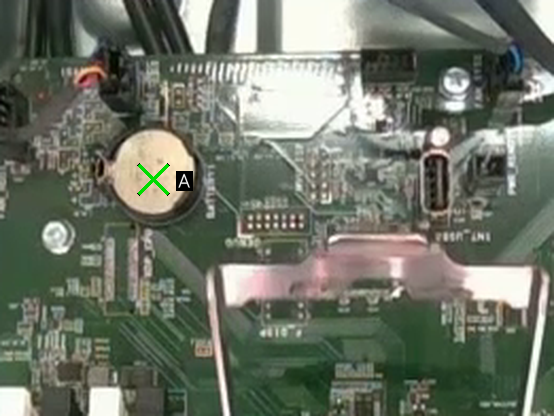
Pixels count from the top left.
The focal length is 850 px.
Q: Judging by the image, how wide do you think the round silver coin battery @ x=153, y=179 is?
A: Approximately 2.2 cm
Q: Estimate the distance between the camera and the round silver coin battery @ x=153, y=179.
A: Approximately 19.4 cm
